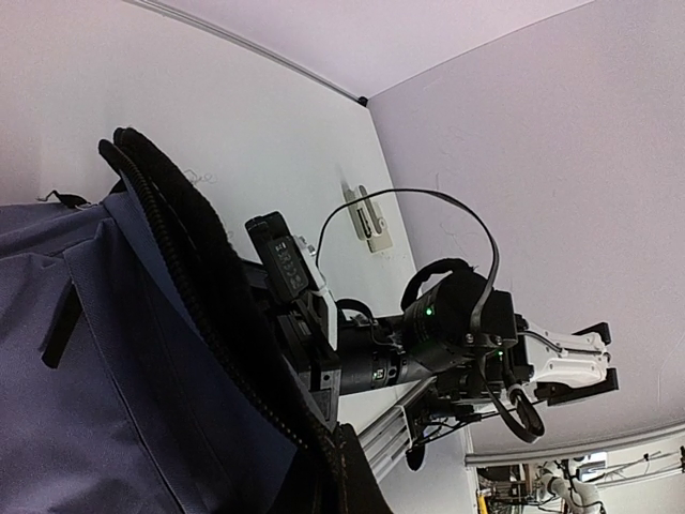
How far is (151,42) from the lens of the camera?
0.415 meters

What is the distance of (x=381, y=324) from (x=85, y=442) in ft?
0.770

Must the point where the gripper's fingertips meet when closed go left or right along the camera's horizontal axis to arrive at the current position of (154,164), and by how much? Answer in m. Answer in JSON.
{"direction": "left", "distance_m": 0.049}

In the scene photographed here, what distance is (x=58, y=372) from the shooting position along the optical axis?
0.189m

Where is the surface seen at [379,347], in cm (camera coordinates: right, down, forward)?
(3.3, 6.9, 25.2)

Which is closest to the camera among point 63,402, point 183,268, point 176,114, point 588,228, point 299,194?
point 183,268

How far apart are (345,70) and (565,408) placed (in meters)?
0.993

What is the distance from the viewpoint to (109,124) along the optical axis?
0.345 metres

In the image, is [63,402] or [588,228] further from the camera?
[588,228]

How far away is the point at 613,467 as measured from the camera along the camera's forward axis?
1.970 metres

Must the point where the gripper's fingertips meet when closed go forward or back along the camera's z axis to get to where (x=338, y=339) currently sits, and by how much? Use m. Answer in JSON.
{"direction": "forward", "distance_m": 0.151}

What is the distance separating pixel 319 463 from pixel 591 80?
95.1 cm

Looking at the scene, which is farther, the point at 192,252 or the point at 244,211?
the point at 244,211

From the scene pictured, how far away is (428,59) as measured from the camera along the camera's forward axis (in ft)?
2.750

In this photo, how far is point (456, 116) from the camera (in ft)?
2.796

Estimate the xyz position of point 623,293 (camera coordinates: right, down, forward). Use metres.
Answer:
(0.652, 0.098, 0.637)

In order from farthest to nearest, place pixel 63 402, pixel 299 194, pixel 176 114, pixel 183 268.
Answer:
pixel 299 194 > pixel 176 114 > pixel 63 402 > pixel 183 268

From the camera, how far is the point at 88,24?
1.092ft

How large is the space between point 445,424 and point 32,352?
79.8 centimetres

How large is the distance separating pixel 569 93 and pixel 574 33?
0.169 metres

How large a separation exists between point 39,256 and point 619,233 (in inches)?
37.50

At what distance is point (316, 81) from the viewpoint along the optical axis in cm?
76.3

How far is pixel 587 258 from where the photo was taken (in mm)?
688

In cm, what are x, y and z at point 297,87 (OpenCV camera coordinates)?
(-7.4, -32.9, 68.6)

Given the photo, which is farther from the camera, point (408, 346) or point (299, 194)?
point (299, 194)

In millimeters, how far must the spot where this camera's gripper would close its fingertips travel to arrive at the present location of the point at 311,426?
22

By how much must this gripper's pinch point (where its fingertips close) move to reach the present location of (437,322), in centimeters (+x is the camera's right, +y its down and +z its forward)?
(6.4, -0.7, 12.3)
